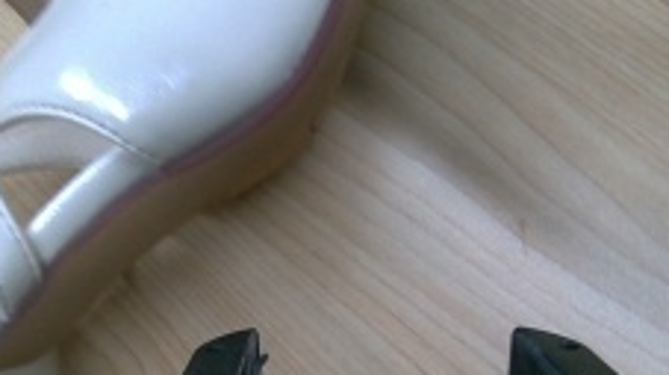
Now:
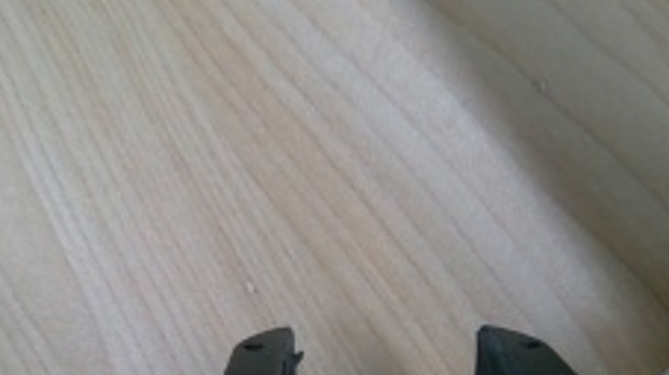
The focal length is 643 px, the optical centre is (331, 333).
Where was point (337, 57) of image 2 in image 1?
out of view
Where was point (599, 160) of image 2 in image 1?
out of view
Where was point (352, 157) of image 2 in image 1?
out of view
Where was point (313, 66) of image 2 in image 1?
out of view
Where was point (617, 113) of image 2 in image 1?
out of view
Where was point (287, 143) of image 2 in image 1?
out of view
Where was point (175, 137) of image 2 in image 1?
out of view
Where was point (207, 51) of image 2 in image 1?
out of view
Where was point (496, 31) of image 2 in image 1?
out of view
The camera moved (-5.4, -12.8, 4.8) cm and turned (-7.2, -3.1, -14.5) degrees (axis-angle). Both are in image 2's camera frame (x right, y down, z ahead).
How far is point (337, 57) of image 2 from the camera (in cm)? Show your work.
Match in image 1: out of view, so can't triangulate
Depth: about 14.0 cm
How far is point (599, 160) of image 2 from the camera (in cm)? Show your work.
Match in image 1: out of view, so can't triangulate
Depth: about 13.4 cm
